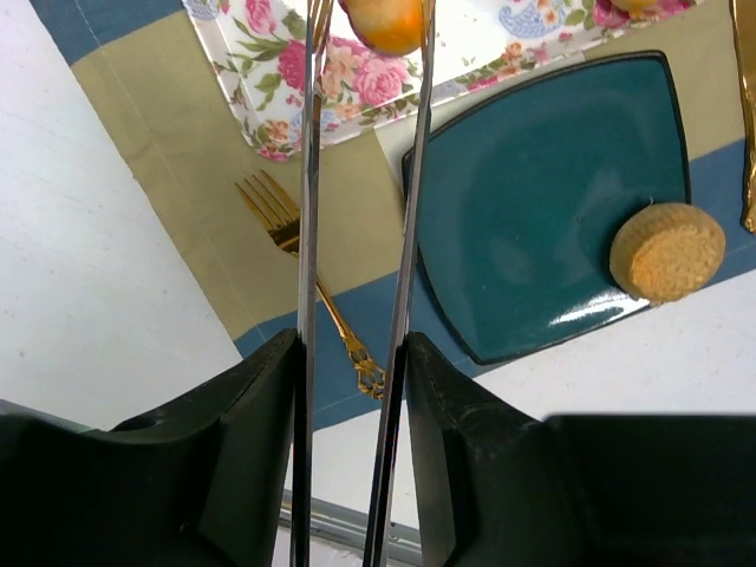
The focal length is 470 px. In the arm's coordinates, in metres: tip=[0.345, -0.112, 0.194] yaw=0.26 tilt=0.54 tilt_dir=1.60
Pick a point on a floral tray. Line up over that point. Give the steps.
Floral tray: at (356, 85)
Going straight down, the gripper lands at: (327, 220)
Offset right in the image: about 0.019 m
Offset up in the image: about 0.084 m
Image right, in the arm's axes = (cos(yaw), sin(yaw)) = (cos(0.26), sin(0.26)) = (0.966, 0.257)
Image up, in the arm's axes = (-sin(yaw), cos(yaw)) = (-0.257, 0.966)
Move = offset right * image right + offset up * image up = 0.019 * (0.966, 0.257) + 0.084 * (-0.257, 0.966) = (-0.003, 0.086) m
Target = tip + move = (0.345, -0.112) + (-0.003, 0.086) = (0.342, -0.026) m
Distance to move = sqrt((-0.003)^2 + 0.086^2) = 0.086 m
Lined up before the move (within 0.02 m)? 0.086 >= 0.02, so no
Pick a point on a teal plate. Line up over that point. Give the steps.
Teal plate: at (532, 177)
Going straight down, the gripper lands at: (327, 220)
Offset right in the image: about 0.133 m
Offset up in the image: about 0.029 m
Image right, in the arm's axes = (cos(yaw), sin(yaw)) = (cos(0.26), sin(0.26)) = (0.966, 0.257)
Image up, in the arm's axes = (-sin(yaw), cos(yaw)) = (-0.257, 0.966)
Move = offset right * image right + offset up * image up = 0.133 * (0.966, 0.257) + 0.029 * (-0.257, 0.966) = (0.121, 0.062) m
Target = tip + move = (0.345, -0.112) + (0.121, 0.062) = (0.466, -0.050) m
Distance to move = sqrt(0.121^2 + 0.062^2) = 0.136 m
Lined up before the move (within 0.02 m)? 0.136 >= 0.02, so no
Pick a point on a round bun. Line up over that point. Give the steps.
Round bun: at (667, 251)
Going straight down, the gripper lands at: (327, 220)
Offset right in the image: about 0.213 m
Offset up in the image: about -0.013 m
Image right, in the arm's axes = (cos(yaw), sin(yaw)) = (cos(0.26), sin(0.26)) = (0.966, 0.257)
Image up, in the arm's axes = (-sin(yaw), cos(yaw)) = (-0.257, 0.966)
Move = offset right * image right + offset up * image up = 0.213 * (0.966, 0.257) + (-0.013) * (-0.257, 0.966) = (0.209, 0.042) m
Target = tip + move = (0.345, -0.112) + (0.209, 0.042) = (0.554, -0.070) m
Distance to move = sqrt(0.209^2 + 0.042^2) = 0.213 m
Lined up before the move (within 0.02 m)? 0.213 >= 0.02, so no
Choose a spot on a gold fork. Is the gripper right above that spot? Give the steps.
Gold fork: at (334, 314)
Going straight down, the gripper lands at: (327, 220)
Offset right in the image: about 0.004 m
Offset up in the image: about -0.071 m
Image right, in the arm's axes = (cos(yaw), sin(yaw)) = (cos(0.26), sin(0.26)) = (0.966, 0.257)
Image up, in the arm's axes = (-sin(yaw), cos(yaw)) = (-0.257, 0.966)
Move = offset right * image right + offset up * image up = 0.004 * (0.966, 0.257) + (-0.071) * (-0.257, 0.966) = (0.022, -0.068) m
Target = tip + move = (0.345, -0.112) + (0.022, -0.068) = (0.367, -0.180) m
Distance to move = sqrt(0.022^2 + (-0.068)^2) = 0.071 m
Lined up (within 0.02 m)? 0.071 >= 0.02, so no
